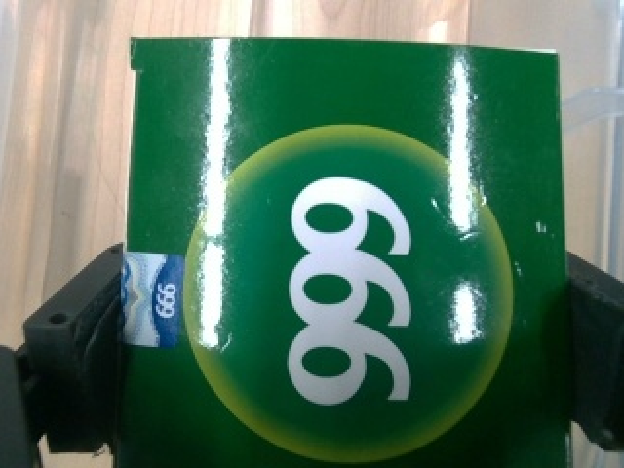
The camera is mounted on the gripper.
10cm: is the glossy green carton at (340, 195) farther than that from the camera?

No

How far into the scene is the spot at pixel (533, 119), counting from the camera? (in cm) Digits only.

7.1

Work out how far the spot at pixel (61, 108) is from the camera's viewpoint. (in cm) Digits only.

18.4

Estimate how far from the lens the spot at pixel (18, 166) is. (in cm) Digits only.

18.4

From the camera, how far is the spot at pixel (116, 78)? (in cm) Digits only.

18.4

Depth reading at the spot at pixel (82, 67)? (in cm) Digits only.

18.5

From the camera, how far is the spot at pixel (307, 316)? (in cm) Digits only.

6.6

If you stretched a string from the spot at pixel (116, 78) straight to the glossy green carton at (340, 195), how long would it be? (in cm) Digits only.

16.3

